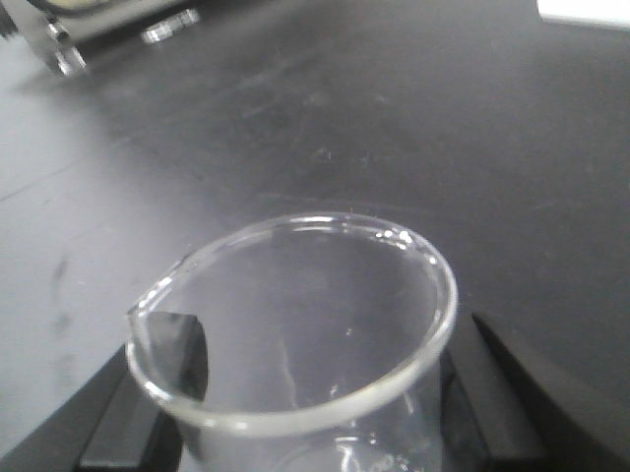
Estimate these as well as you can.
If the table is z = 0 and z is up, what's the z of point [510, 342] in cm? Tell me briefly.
Measured up from the table, point [510, 342] is at 7.2 centimeters.

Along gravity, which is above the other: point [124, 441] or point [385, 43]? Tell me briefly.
Of point [124, 441] and point [385, 43], point [124, 441] is higher.

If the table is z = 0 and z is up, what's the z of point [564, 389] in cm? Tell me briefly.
Relative to the table, the height of point [564, 389] is 7.7 centimeters.

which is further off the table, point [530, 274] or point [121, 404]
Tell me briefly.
The one that's higher is point [121, 404].

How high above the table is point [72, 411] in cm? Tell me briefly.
Relative to the table, the height of point [72, 411] is 8.9 centimeters.

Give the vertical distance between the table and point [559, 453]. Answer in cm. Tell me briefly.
Measured up from the table, point [559, 453] is at 7.8 centimeters.

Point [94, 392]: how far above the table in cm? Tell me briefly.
Relative to the table, the height of point [94, 392] is 8.7 centimeters.

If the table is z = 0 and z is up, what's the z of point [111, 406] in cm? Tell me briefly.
Point [111, 406] is 8.8 centimeters above the table.

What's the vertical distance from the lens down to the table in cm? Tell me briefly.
The lens's height over the table is 15.1 centimeters.

